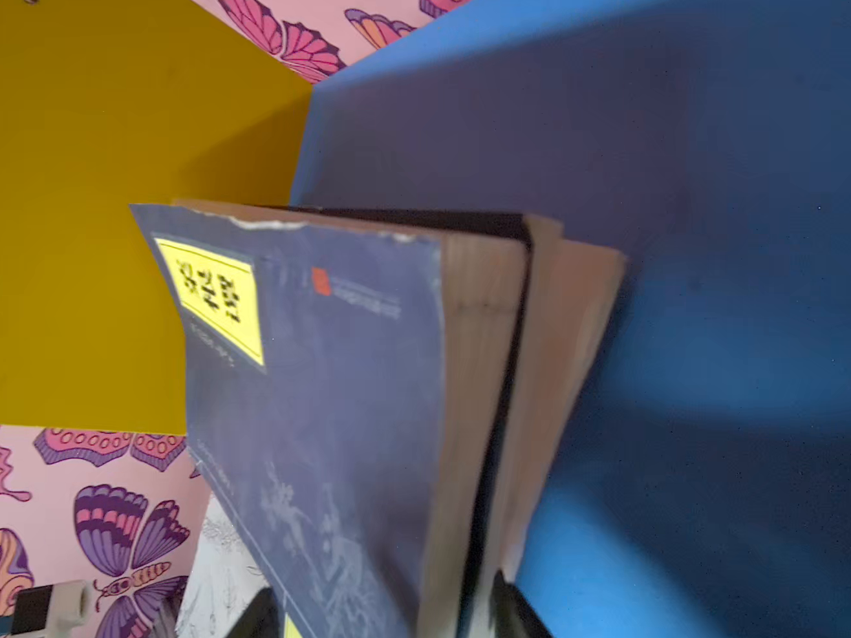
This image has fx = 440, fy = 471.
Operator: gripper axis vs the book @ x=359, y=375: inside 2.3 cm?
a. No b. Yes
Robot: a
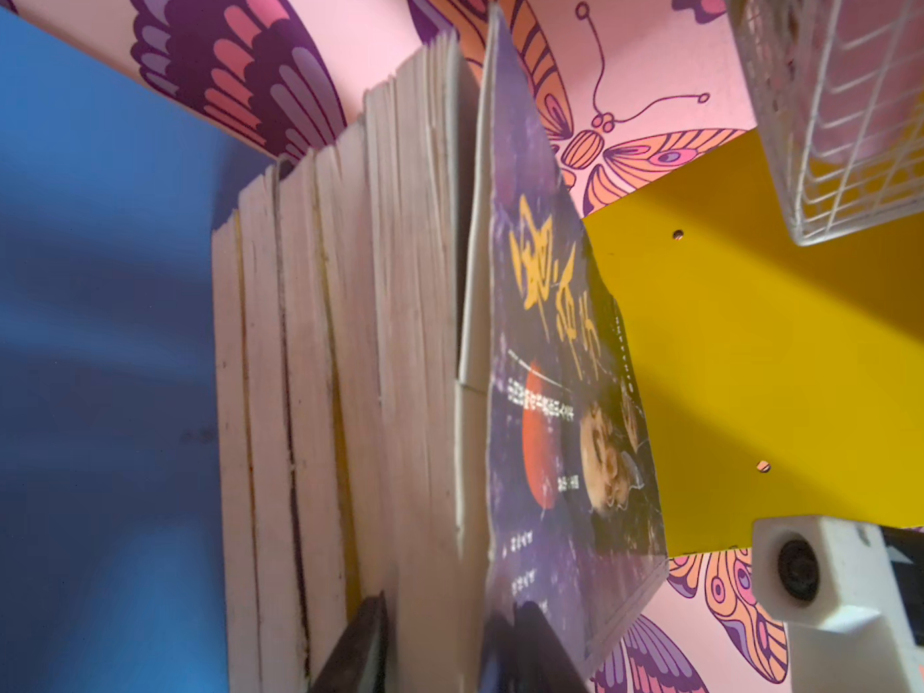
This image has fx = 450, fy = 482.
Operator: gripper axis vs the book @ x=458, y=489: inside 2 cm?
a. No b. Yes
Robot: a
